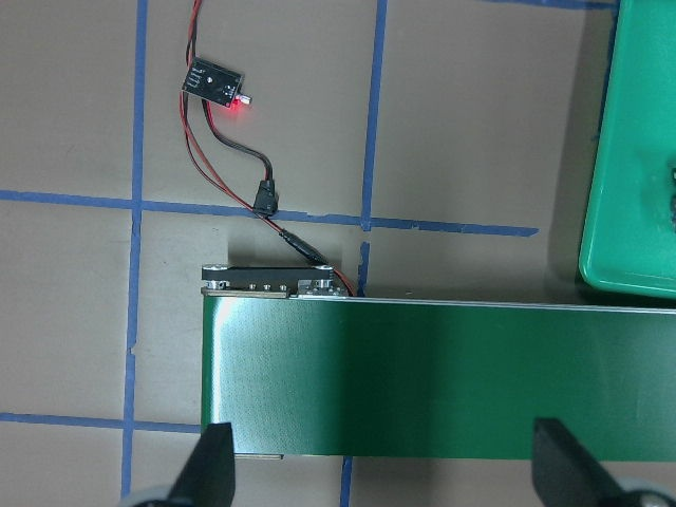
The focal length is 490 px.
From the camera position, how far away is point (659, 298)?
533 mm

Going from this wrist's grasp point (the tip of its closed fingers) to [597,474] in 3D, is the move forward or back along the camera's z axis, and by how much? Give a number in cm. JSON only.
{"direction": "back", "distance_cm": 4.9}

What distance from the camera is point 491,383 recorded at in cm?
46.1

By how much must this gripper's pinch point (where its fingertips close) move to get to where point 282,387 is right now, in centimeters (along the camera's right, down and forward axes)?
(-6.7, 6.5, 29.6)

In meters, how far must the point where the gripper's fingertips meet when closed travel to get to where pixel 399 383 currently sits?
0.308

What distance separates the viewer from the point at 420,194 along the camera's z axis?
517 millimetres

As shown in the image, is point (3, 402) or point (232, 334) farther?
point (3, 402)

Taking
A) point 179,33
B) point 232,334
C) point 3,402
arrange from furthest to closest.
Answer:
1. point 3,402
2. point 179,33
3. point 232,334

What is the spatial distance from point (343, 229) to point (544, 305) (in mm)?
210

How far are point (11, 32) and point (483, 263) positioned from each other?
1.770 ft

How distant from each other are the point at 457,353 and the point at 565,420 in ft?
0.408

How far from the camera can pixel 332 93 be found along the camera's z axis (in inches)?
19.86

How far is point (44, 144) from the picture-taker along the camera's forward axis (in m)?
0.501

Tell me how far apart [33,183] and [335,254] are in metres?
0.320

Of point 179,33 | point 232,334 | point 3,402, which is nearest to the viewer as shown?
point 232,334

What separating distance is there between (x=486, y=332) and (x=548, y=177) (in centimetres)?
18.7

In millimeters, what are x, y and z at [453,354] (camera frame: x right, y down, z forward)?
(105, 92, 458)

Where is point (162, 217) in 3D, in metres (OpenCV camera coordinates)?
(-0.186, -0.040, 0.511)

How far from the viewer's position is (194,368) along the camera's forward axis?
528mm

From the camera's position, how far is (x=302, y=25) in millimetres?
497

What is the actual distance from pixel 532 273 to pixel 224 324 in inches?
12.89

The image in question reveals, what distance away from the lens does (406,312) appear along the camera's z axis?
1.488 ft

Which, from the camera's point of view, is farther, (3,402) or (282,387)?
(3,402)

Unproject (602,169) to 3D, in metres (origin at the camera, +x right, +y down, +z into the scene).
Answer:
(0.266, -0.087, 0.497)

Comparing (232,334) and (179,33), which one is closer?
(232,334)

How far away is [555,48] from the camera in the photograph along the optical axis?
1.664ft

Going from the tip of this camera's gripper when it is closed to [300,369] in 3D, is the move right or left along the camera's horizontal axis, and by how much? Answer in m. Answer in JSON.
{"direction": "left", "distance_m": 0.050}
